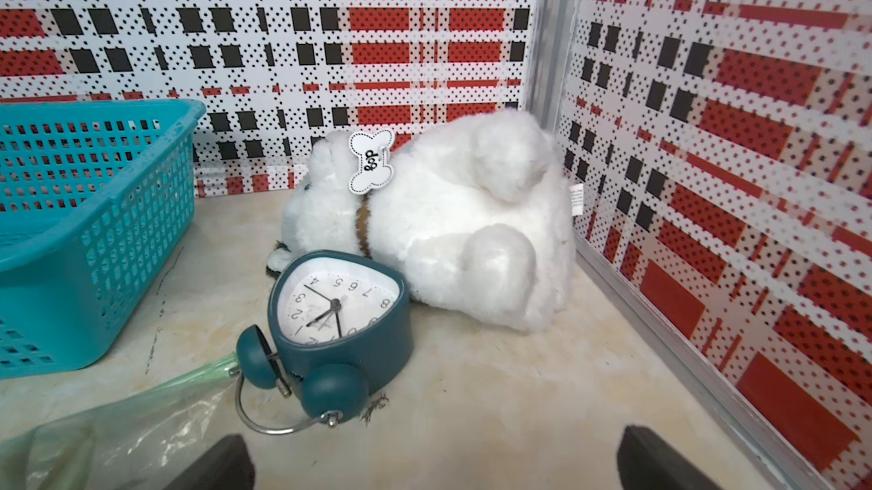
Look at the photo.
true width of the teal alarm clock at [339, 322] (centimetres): 10
